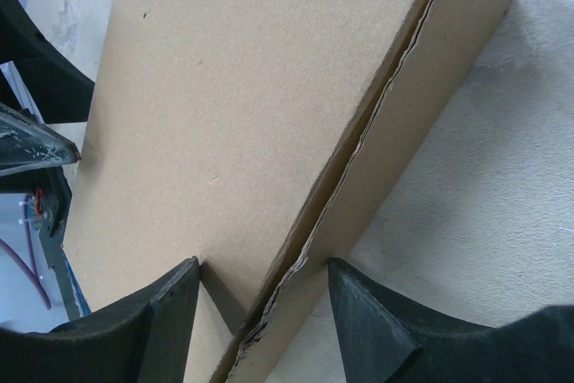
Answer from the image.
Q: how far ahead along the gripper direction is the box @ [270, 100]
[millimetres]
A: ~25 millimetres
